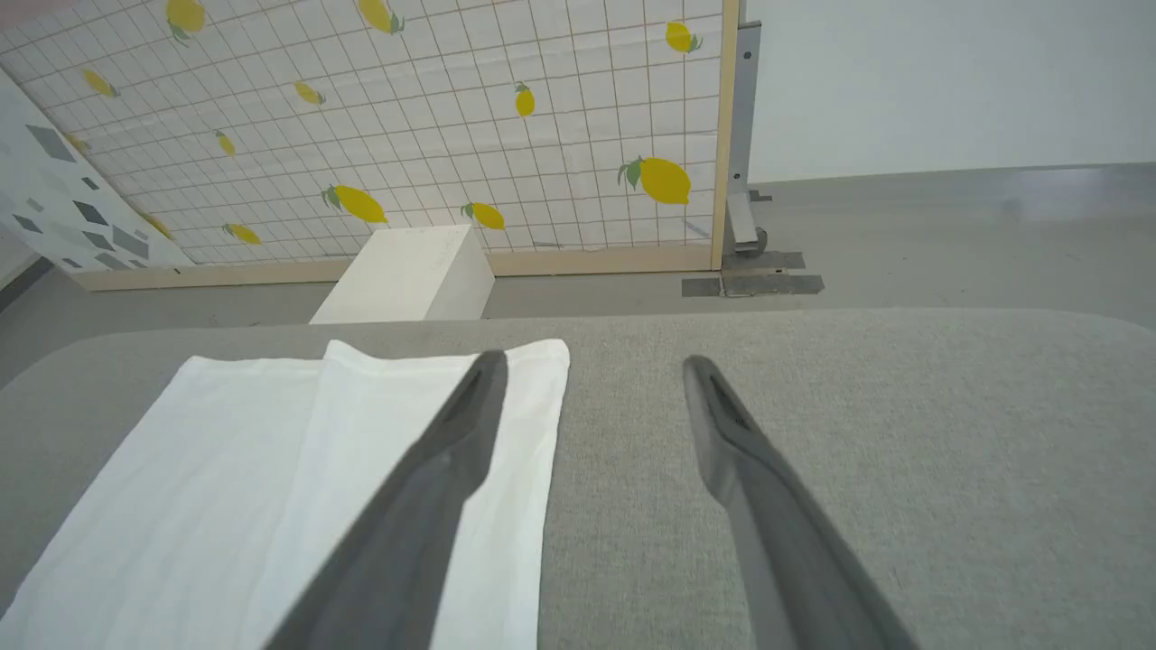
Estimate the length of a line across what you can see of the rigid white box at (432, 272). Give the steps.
Real size ~ 28.3 cm
Endpoints: (342, 275), (491, 271)
Size in pixels = sqrt((491 - 342)**2 + (275 - 271)**2) = 149 px
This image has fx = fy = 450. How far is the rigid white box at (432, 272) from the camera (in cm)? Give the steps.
Distance from the camera = focal length * real size / size in pixels = 450 * 28.3 / 149 = 85.5 cm
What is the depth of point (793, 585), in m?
0.061
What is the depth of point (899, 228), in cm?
84.8
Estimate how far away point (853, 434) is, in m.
0.242
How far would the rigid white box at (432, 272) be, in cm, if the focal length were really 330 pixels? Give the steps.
Distance from the camera = focal length * real size / size in pixels = 330 * 28.3 / 149 = 62.7 cm
